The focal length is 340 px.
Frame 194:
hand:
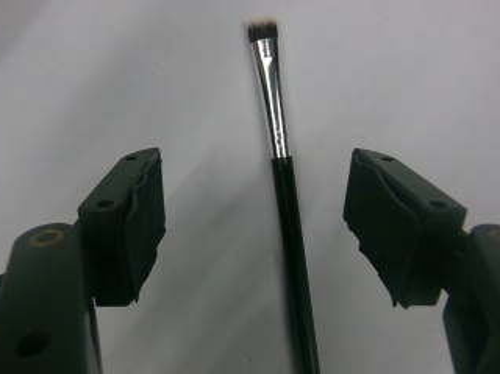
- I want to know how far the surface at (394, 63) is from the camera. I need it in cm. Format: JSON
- {"value_cm": 12.3}
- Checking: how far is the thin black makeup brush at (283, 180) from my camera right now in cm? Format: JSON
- {"value_cm": 12.1}
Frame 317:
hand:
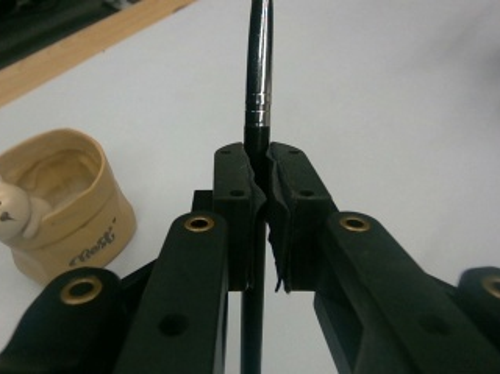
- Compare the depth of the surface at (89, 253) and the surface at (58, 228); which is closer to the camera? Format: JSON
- {"value": "surface at (58, 228)"}
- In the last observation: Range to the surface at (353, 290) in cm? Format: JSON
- {"value_cm": 6.3}
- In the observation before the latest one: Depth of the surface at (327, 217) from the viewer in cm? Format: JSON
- {"value_cm": 12.5}
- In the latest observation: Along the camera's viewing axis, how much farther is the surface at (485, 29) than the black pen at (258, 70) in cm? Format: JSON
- {"value_cm": 34.2}
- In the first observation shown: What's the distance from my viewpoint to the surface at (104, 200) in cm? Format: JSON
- {"value_cm": 7.4}
